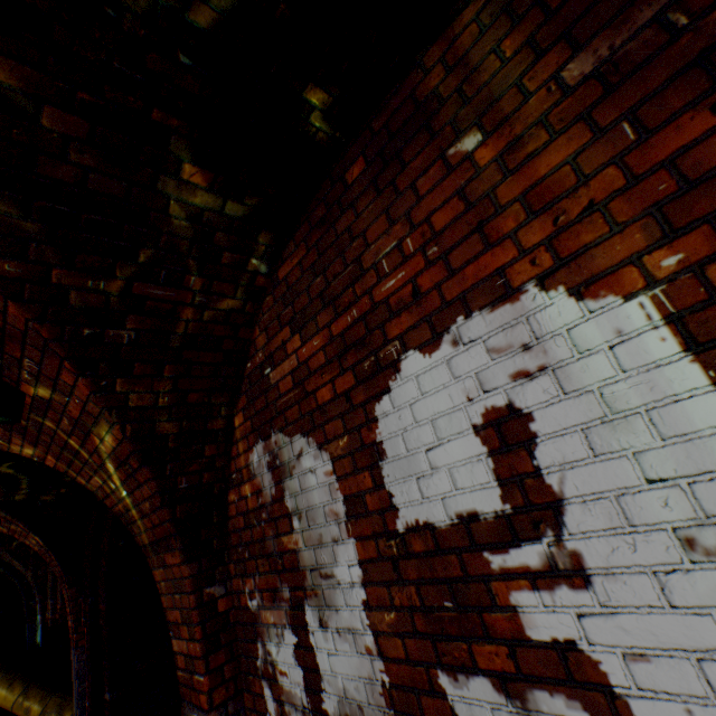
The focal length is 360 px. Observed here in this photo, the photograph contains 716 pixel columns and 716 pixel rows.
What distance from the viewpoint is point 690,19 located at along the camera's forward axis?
89 centimetres

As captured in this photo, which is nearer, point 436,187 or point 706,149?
point 706,149

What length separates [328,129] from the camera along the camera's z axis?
1684 mm

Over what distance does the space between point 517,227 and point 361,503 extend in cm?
128

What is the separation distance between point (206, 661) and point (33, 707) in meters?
7.54

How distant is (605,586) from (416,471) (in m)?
0.65

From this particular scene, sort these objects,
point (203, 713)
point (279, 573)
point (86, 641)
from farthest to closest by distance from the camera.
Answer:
point (86, 641), point (203, 713), point (279, 573)

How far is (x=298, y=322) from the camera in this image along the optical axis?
203 centimetres

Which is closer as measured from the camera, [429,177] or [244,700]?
[429,177]

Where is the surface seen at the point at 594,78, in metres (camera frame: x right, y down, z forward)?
(0.69, -0.81, 1.04)

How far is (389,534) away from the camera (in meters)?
1.49

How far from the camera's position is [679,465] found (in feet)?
2.85

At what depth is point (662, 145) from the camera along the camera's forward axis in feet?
3.02

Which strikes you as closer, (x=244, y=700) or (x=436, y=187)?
(x=436, y=187)

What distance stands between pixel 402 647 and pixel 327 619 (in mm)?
473

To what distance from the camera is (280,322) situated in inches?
85.1

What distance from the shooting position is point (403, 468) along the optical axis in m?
1.46

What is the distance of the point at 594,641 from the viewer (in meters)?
0.97

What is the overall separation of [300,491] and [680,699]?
154cm

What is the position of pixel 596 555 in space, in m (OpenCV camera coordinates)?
(0.65, 0.54, 0.98)

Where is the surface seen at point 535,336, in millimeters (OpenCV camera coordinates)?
(555, -68, 1120)

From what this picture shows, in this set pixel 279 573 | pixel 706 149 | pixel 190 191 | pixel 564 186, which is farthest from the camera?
pixel 279 573

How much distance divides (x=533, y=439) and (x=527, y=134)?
0.98 metres
